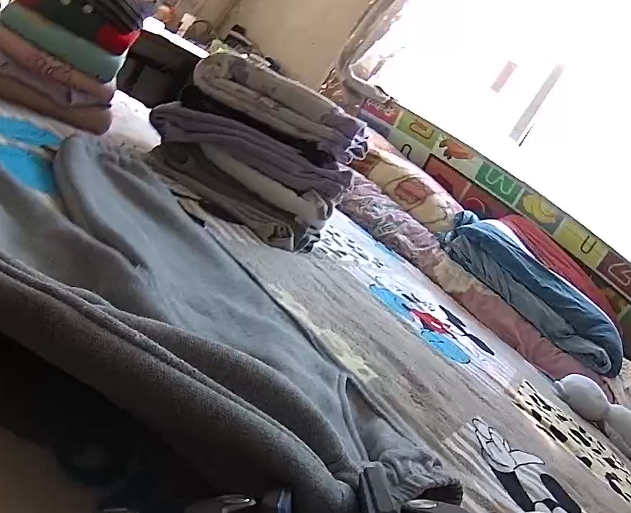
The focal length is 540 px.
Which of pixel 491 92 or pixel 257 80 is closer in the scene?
pixel 257 80

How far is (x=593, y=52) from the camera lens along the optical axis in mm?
1770

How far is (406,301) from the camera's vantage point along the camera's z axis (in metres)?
0.87

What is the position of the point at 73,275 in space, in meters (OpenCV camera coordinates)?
(-0.131, 0.007, 0.271)

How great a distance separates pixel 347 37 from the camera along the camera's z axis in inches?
83.88

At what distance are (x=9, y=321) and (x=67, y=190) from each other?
29.4 centimetres

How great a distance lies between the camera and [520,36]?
1.88 metres

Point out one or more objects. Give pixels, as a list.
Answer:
- grey fleece sweatpants (162, 271)

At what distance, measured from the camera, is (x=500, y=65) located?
1.91 metres

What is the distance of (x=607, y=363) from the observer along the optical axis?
116.3 centimetres

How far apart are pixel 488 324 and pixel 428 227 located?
346 millimetres

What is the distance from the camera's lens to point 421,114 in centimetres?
199.1

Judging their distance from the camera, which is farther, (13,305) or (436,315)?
(436,315)

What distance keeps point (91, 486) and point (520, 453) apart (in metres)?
0.45

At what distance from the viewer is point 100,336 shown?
130 millimetres

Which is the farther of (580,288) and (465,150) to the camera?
(465,150)

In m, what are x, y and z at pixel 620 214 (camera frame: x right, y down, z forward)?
(1.091, -0.192, 1.714)

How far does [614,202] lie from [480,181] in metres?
0.51
